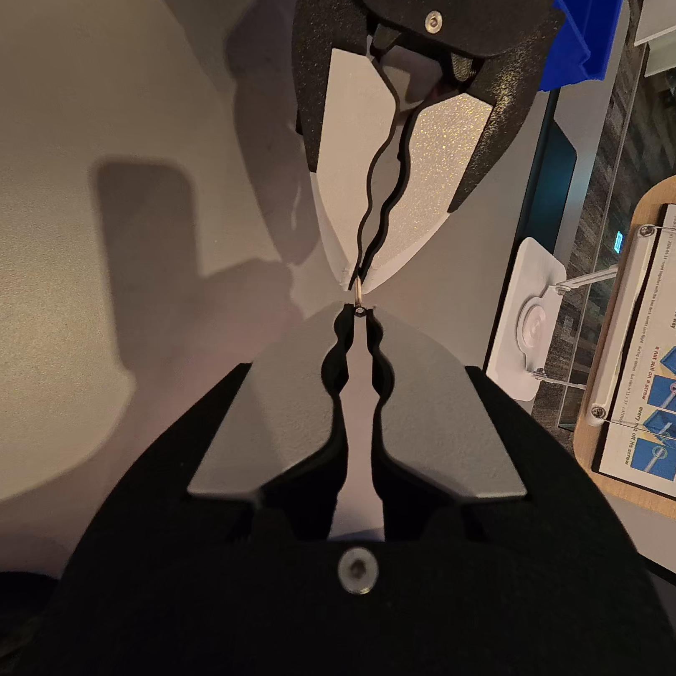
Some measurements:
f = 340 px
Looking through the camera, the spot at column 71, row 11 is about 17.9 cm away.
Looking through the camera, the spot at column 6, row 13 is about 16.8 cm away.
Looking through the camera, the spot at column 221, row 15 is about 21.4 cm away.
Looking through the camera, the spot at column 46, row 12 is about 17.5 cm away.
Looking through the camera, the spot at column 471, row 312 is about 40.6 cm away.
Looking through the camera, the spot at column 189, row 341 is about 23.5 cm away.
